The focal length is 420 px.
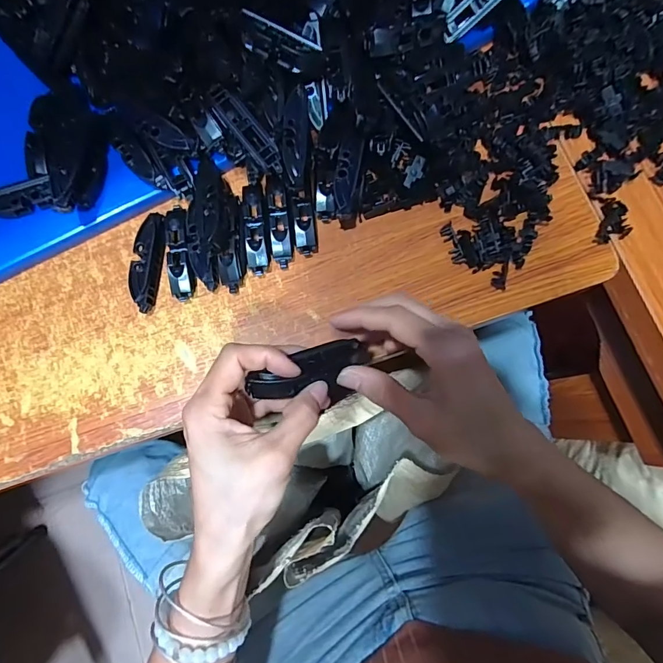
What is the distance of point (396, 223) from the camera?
0.353m

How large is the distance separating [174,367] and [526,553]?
14.32 inches

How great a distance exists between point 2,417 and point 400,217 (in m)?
0.353

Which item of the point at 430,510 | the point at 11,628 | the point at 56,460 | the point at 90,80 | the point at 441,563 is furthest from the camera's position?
the point at 11,628

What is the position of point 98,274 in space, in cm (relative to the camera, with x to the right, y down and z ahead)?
(-19.4, -4.7, 33.0)

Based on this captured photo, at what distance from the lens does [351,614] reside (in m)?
0.380

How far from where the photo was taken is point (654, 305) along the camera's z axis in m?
0.355

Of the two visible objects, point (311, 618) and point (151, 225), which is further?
point (311, 618)

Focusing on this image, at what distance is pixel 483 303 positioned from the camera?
1.131 feet

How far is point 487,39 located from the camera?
0.384 meters

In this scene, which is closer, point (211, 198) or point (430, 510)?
point (211, 198)

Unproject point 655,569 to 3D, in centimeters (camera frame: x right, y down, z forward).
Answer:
(19.6, 14.6, 26.7)

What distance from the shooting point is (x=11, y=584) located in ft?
2.249

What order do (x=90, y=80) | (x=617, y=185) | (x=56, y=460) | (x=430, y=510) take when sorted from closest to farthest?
1. (x=56, y=460)
2. (x=90, y=80)
3. (x=617, y=185)
4. (x=430, y=510)

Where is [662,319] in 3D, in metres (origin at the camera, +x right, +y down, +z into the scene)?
(0.262, -0.009, 0.354)

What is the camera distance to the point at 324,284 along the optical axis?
340 millimetres

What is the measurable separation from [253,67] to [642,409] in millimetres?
459

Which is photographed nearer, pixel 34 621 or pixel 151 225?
pixel 151 225

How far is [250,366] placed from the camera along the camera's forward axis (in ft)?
0.746

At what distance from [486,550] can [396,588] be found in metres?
0.097

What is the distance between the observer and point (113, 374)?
0.313m

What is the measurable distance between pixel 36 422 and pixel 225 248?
19.8 cm

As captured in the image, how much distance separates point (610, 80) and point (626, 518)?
0.342 metres
